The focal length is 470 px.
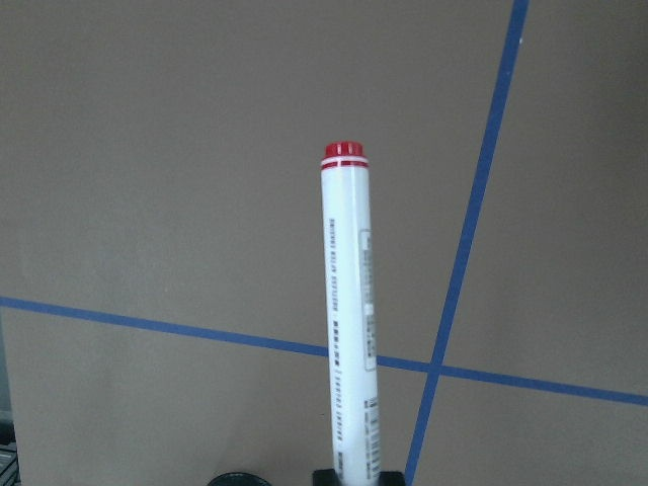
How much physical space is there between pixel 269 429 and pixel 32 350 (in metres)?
0.234

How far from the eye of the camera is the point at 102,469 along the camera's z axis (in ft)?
1.583

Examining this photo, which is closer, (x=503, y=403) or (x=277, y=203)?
(x=277, y=203)

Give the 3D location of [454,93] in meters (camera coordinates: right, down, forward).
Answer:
(0.092, -0.107, 0.333)

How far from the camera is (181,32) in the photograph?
33.5 cm

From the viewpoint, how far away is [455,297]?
0.385 meters

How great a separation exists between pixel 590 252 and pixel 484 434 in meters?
0.189

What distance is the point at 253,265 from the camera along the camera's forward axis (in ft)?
1.282

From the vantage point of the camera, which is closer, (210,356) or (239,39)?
(239,39)

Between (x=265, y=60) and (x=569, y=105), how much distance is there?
21.7cm

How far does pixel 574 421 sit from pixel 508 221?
0.200m

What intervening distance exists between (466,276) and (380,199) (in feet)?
0.311

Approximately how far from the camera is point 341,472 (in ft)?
0.445

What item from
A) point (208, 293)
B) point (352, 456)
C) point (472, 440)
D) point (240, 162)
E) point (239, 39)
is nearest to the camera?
point (352, 456)

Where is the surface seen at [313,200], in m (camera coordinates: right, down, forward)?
(-0.008, -0.035, 0.368)

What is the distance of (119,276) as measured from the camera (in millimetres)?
405

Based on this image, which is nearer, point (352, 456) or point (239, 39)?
point (352, 456)

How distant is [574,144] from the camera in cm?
33.8

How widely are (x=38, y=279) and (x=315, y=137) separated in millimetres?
276

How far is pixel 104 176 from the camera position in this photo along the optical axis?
376 mm

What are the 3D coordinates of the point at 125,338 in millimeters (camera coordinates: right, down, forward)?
(-180, 85, 425)

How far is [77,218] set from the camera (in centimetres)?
39.0

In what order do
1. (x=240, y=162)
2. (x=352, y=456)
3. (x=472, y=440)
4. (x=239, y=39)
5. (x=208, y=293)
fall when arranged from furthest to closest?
(x=472, y=440), (x=208, y=293), (x=240, y=162), (x=239, y=39), (x=352, y=456)
